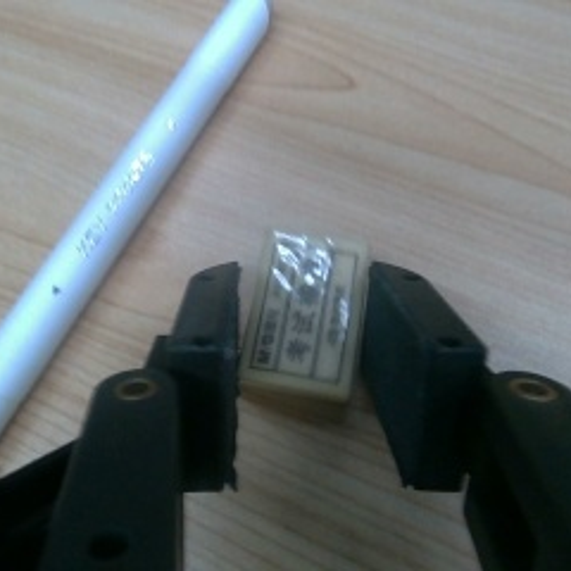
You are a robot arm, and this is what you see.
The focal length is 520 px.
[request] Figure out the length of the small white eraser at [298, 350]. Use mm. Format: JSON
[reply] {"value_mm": 29}
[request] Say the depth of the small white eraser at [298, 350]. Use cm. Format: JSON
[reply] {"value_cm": 9.5}
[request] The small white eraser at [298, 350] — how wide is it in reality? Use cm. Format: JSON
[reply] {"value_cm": 1.9}
